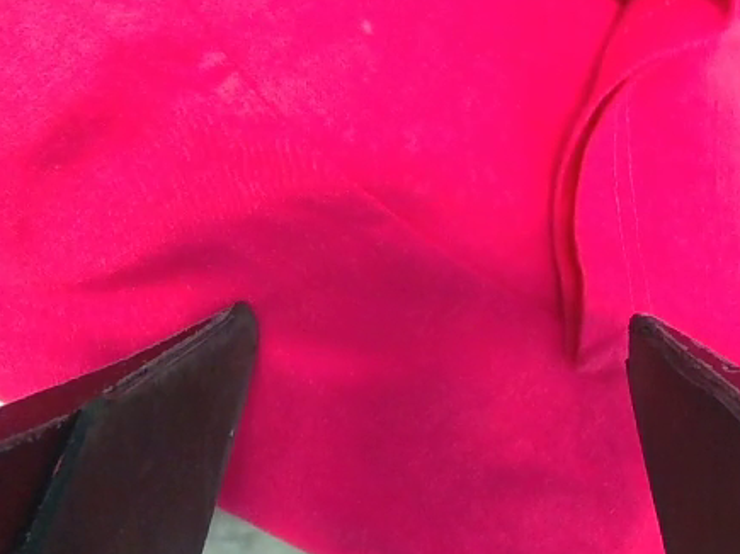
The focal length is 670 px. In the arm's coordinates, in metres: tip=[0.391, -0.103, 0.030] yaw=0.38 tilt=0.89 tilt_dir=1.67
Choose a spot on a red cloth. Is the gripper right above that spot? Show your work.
Red cloth: pixel (444, 99)
Spot straight below the gripper: (419, 316)
Offset right in the image ≈ 0.005 m
Offset up in the image ≈ 0.053 m
Image right, in the arm's axes = (cos(yaw), sin(yaw)) = (cos(0.38), sin(0.38)) = (0.929, 0.371)
Image up, in the arm's axes = (-sin(yaw), cos(yaw)) = (-0.371, 0.929)
Move = offset right × image right + offset up × image up = 0.005 × (0.929, 0.371) + 0.053 × (-0.371, 0.929) = (-0.015, 0.051) m
Goal = tip + move = (0.391, -0.103) + (-0.015, 0.051) = (0.376, -0.052) m
Length of the move = √((-0.015)² + 0.051²) = 0.053 m
Lined up (within 0.02 m)? 0.053 ≥ 0.02, so no
